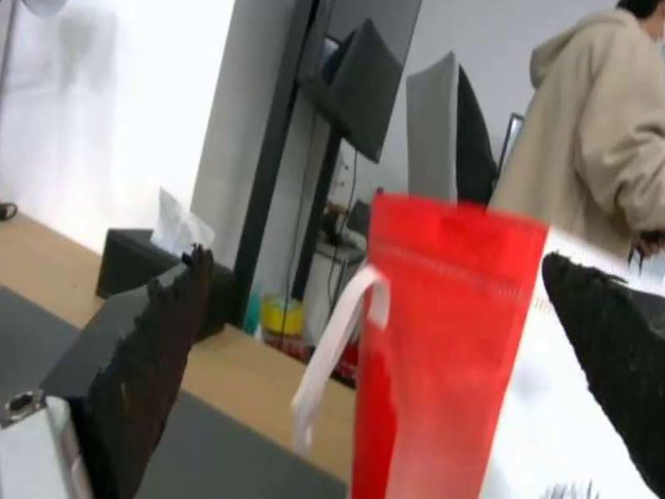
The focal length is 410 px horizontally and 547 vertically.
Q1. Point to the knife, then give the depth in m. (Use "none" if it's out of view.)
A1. none

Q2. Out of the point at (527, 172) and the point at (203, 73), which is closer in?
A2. Looks like the point at (203, 73).

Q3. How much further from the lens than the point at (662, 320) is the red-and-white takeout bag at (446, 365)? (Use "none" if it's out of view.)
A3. 0.11 m farther.

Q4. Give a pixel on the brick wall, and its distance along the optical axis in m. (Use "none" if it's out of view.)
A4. none

